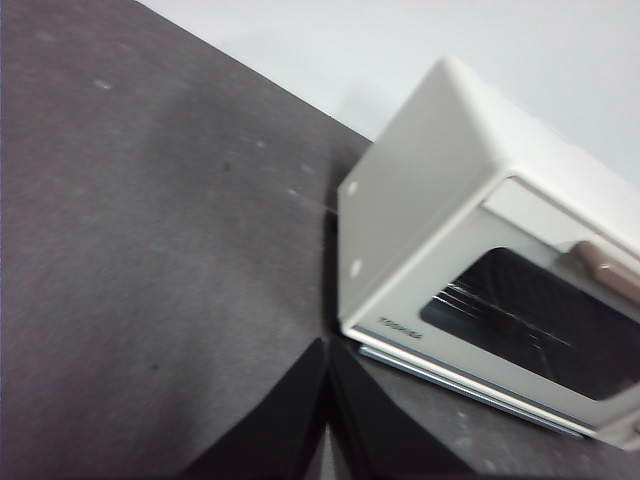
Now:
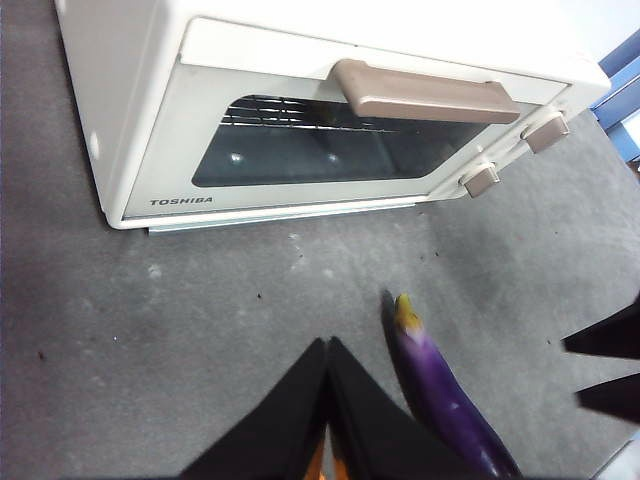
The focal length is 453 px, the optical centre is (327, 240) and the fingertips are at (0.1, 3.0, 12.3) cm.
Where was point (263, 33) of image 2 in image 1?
[542, 202]
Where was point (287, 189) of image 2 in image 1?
[477, 354]
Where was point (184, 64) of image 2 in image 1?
[481, 207]
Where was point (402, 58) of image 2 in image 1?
[626, 257]
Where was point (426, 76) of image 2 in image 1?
out of view
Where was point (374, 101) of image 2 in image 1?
[611, 271]
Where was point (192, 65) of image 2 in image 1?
[486, 210]
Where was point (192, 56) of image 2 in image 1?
[492, 203]
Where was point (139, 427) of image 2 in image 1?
out of view
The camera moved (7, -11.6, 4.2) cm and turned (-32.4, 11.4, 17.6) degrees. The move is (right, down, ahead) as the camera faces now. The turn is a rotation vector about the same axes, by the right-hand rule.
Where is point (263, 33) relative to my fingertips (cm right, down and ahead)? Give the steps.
Match in image 1: (542, 202)
Lens distortion: small
Without the rotation = (542, 202) rotated by (32.4, -11.4, -17.6) degrees = (413, -155)
Parallax in y = -155 - 33 = -188 px
Pixels from centre = -155 - 240 = -395 px
Depth = (focal length * move down - pixels from centre * move ahead) / parallax = (453 * (-11.6) - (-395) * 4.2) / (-188) = (-5254.8 - (-1659)) / (-188) = -3595.8 / (-188) = 19.1 cm
Right of the camera = (x - centre x) * depth / focal length = (263 - 327) * 19.1 / 453 = -2.7 cm
Down from the camera = (y - centre y) * depth / focal length = (33 - 240) * 19.1 / 453 = -8.7 cm
From the fingertips = (right, down, depth) - fingertips = (-2.7, -8.7, 19.1) - (0.1, 3.0, 12.3) = (-2.8, -11.7, 6.8) cm
Between the fingers? no
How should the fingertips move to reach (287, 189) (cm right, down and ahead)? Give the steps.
Match in image 1: (477, 354)
Lens distortion: small
Without the rotation = (477, 354) rotated by (32.4, -11.4, -17.6) degrees = (372, 56)
Parallax in y = 56 - 189 = -133 px
Pixels from centre = 56 - 240 = -184 px
Depth = (focal length * move down - pixels from centre * move ahead) / parallax = (453 * (-11.6) - (-184) * 4.2) / (-133) = (-5254.8 - (-772.8)) / (-133) = -4482 / (-133) = 33.7 cm
Right of the camera = (x - centre x) * depth / focal length = (287 - 327) * 33.7 / 453 = -3.0 cm
Down from the camera = (y - centre y) * depth / focal length = (189 - 240) * 33.7 / 453 = -3.8 cm
From the fingertips = (right, down, depth) - fingertips = (-3.0, -3.8, 33.7) - (0.1, 3.0, 12.3) = (-3.1, -6.8, 21.4) cm
Between the fingers? no
